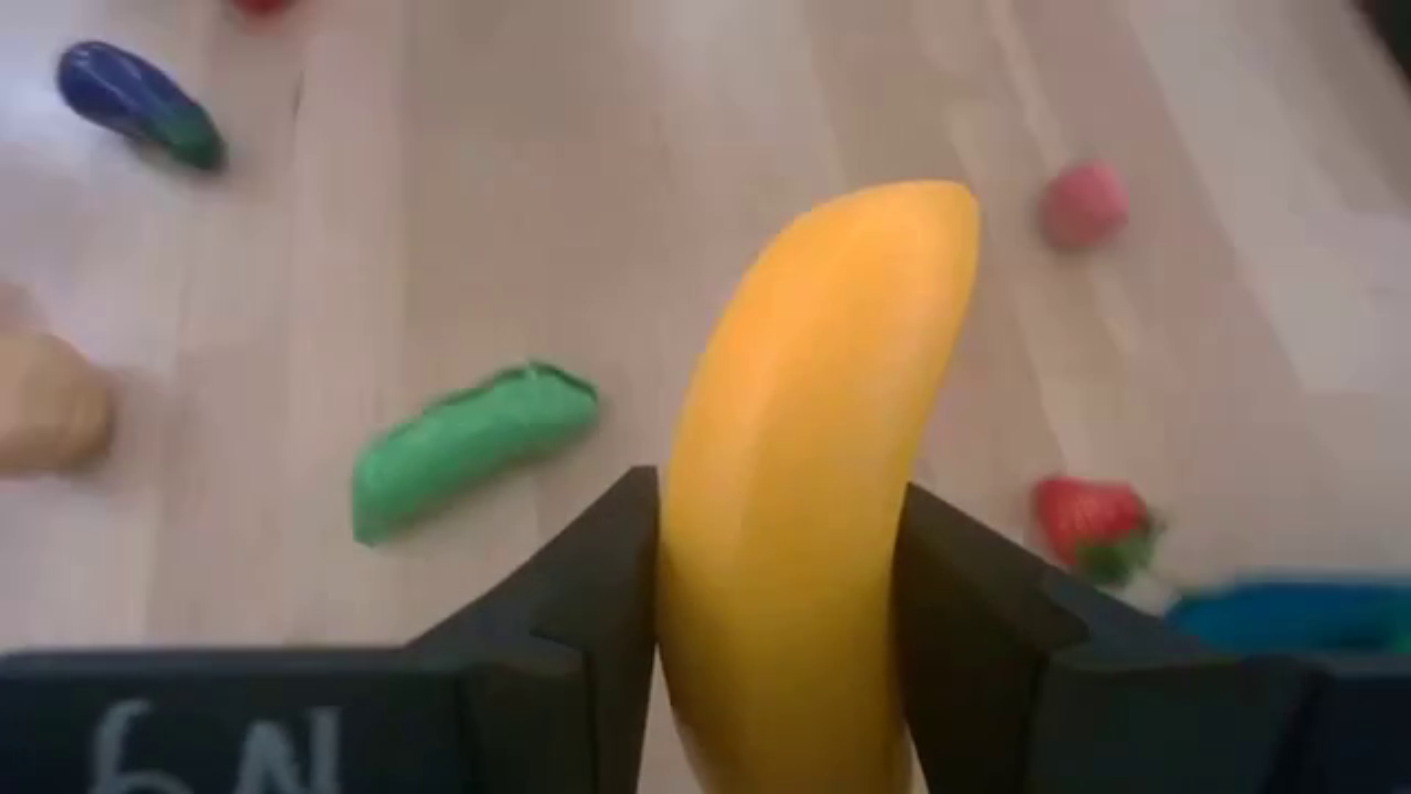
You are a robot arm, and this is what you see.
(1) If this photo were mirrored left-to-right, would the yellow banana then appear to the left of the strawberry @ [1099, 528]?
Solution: no
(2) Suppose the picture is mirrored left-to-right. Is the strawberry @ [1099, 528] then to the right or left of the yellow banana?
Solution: left
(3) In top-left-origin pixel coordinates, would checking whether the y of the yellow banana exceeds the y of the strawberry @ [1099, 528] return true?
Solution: no
